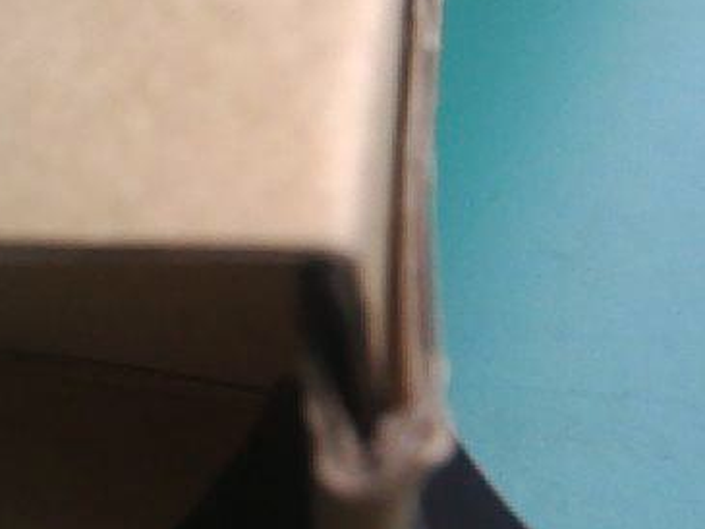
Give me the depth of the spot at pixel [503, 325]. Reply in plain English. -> Looks like 10.4 in.
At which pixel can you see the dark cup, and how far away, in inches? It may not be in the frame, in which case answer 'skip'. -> skip
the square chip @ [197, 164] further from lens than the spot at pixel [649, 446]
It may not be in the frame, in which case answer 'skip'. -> skip
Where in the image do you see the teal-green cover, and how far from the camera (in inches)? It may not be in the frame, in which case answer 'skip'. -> [688, 64], 12.6 in
